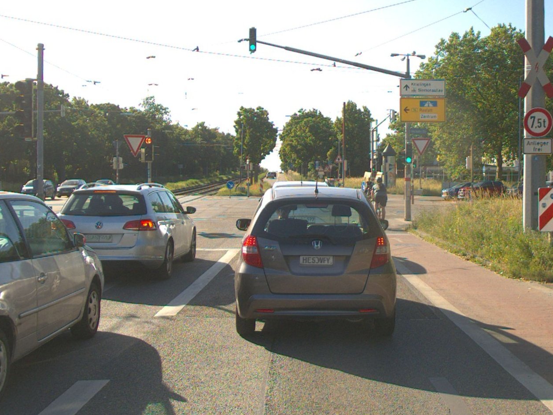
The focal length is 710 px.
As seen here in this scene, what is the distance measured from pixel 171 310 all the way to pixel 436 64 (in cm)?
7158

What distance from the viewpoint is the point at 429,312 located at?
28.8ft

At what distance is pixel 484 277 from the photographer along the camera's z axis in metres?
12.4

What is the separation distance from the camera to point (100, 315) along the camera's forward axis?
7530 millimetres

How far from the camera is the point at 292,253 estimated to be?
6.90 meters

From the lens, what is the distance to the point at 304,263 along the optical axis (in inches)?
270

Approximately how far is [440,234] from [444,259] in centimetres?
440

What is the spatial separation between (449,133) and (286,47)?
51.1 meters

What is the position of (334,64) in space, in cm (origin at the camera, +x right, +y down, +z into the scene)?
(205, -481, 2481)

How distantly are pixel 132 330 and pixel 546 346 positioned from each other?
4278 millimetres

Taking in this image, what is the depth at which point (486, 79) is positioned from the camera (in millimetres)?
74833

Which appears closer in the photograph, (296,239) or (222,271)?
(296,239)

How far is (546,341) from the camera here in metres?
7.07

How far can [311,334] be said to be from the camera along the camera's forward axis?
6954 millimetres

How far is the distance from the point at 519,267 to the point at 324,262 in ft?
22.0

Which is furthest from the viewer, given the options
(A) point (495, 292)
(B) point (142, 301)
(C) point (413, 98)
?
(C) point (413, 98)

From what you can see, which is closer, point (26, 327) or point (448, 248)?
point (26, 327)

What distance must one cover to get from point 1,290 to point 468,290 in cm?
732

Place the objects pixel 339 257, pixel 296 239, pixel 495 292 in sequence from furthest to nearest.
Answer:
pixel 495 292 > pixel 296 239 > pixel 339 257

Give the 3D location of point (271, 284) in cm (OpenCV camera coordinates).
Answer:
(-4, 71, 693)

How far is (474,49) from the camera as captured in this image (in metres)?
76.2

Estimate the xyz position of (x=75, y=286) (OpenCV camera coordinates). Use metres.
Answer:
(-1.83, 0.68, 6.70)

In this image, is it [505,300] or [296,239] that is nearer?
[296,239]
